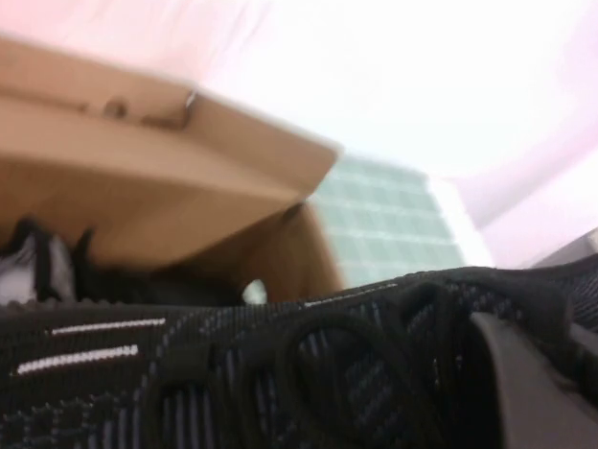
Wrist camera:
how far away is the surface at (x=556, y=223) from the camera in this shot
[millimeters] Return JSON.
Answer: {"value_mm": 770}
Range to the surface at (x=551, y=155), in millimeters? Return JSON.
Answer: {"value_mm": 808}
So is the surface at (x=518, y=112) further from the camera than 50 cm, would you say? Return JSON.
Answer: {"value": true}
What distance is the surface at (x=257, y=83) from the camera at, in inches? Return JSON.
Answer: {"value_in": 22}
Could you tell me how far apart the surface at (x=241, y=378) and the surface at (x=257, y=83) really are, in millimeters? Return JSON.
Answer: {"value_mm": 515}
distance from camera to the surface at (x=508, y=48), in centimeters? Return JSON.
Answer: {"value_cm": 62}
